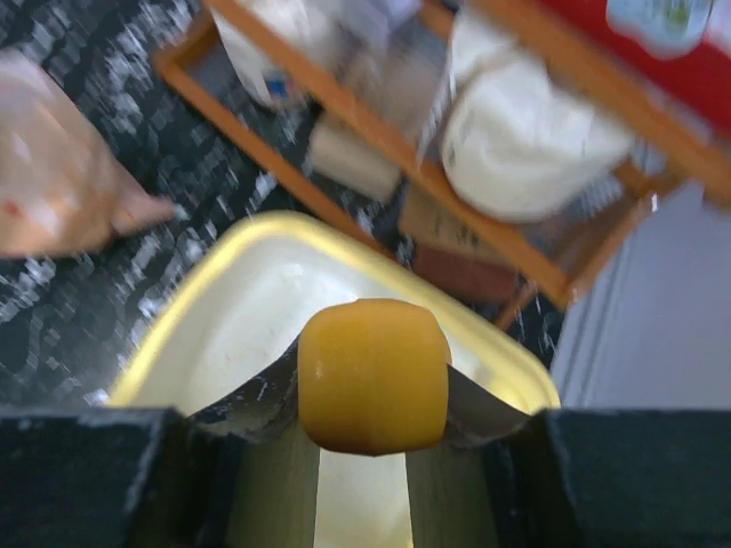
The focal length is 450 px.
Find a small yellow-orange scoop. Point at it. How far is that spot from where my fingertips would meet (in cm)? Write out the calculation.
Where the fingertips would meet: at (364, 337), depth: about 14.9 cm
Small yellow-orange scoop: at (374, 356), depth: about 7.7 cm
Ahead = object depth - fingertip depth = 7.7 - 14.9 = -7.2 cm
Right of the fingertips: about 0.2 cm
Down from the fingertips: about -0.6 cm
Distance = sqrt(ahead^2 + right^2 + down^2) = sqrt((-7.2)^2 + 0.2^2 + (-0.6)^2) = 7.2 cm
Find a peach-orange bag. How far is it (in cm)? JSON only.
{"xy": [70, 196], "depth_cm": 38.2}
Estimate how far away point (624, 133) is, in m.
0.256
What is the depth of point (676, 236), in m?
0.522
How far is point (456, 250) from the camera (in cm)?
44.2
